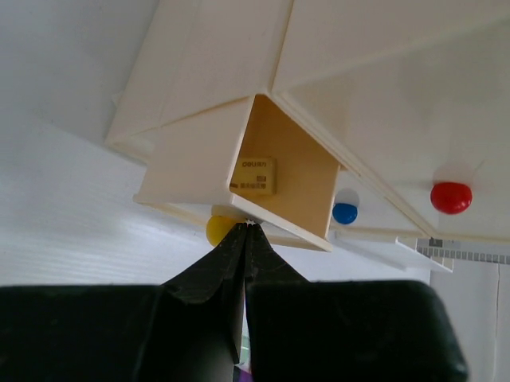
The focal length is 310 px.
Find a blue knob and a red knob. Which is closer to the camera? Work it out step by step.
Blue knob: at (344, 212), depth ~ 23.9 cm
Red knob: at (450, 198), depth ~ 16.0 cm
Compare the depths: 16.0 < 23.9
Closer: red knob
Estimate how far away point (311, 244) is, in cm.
16.2
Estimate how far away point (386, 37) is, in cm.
8.7
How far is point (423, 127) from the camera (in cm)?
11.6
